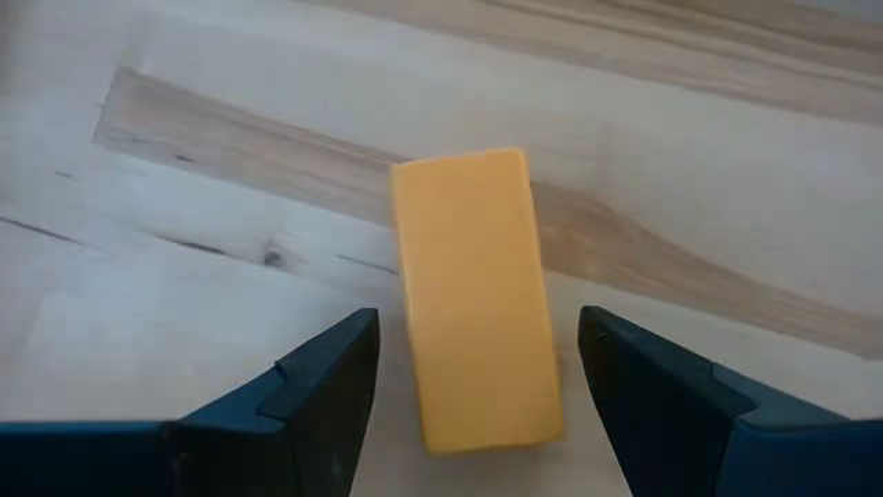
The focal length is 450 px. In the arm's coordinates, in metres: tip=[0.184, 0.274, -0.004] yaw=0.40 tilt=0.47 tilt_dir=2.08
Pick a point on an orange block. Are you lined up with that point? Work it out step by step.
Orange block: pixel (479, 330)
Spot straight below the gripper: (486, 330)
Offset right in the picture ≈ -0.002 m
Offset up in the picture ≈ 0.001 m
Picture right, in the arm's axes = (cos(yaw), sin(yaw)) = (cos(0.40), sin(0.40)) = (0.921, 0.389)
Picture up, in the arm's axes = (-sin(yaw), cos(yaw)) = (-0.389, 0.921)
Move = offset right * picture right + offset up * picture up = -0.002 * (0.921, 0.389) + 0.001 * (-0.389, 0.921) = (-0.002, 0.000) m
Goal = tip + move = (0.184, 0.274) + (-0.002, 0.000) = (0.182, 0.274) m
Length of the move = sqrt((-0.002)^2 + 0.000^2) = 0.002 m
Lined up (within 0.02 m)? 0.002 < 0.02, so yes
